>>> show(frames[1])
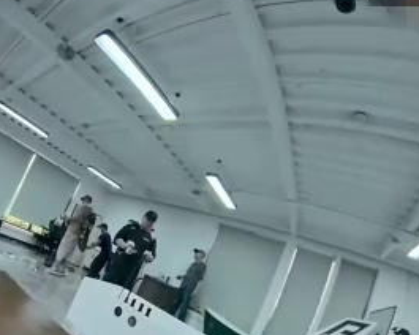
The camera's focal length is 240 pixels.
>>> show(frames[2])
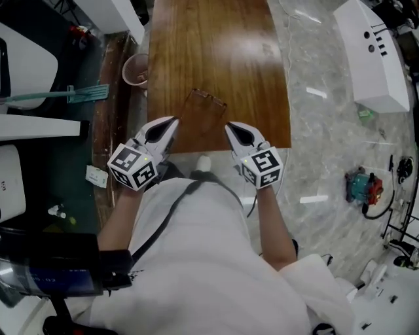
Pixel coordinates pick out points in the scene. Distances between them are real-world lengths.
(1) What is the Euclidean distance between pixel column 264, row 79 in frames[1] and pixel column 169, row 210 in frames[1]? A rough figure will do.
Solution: Approx. 3.3 metres.
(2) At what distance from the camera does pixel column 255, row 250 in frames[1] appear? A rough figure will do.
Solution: Approx. 4.5 metres.
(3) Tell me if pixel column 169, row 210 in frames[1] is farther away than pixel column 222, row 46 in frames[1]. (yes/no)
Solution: Yes.
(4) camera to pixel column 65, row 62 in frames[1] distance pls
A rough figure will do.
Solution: Approx. 2.4 metres.
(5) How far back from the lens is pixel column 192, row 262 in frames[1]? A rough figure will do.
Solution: Approx. 4.3 metres.
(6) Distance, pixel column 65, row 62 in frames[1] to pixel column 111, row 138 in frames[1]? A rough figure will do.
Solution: Approx. 2.0 metres.
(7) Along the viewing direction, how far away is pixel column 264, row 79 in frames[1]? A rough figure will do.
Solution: Approx. 2.2 metres.
